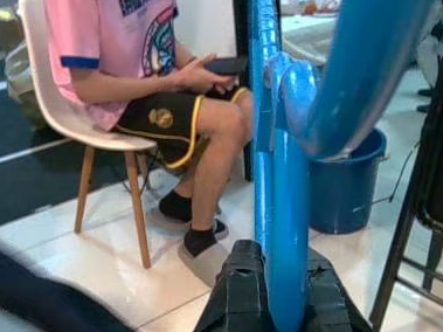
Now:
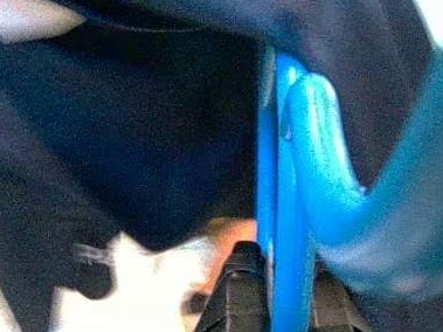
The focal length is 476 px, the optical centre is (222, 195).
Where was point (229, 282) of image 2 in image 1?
on the gripper
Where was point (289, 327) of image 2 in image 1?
moved
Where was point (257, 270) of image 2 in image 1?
on the gripper
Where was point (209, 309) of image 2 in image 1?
on the gripper
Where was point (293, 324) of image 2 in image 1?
moved
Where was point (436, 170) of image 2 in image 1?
moved
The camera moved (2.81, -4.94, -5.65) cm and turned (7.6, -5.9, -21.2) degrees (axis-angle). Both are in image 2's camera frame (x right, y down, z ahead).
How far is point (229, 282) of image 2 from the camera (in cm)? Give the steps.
Match in image 1: it moves with the camera, so can't triangulate
Depth ≈ 8.1 cm
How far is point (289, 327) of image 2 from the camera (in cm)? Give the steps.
Match in image 1: it moved, so can't triangulate
Depth ≈ 7.0 cm
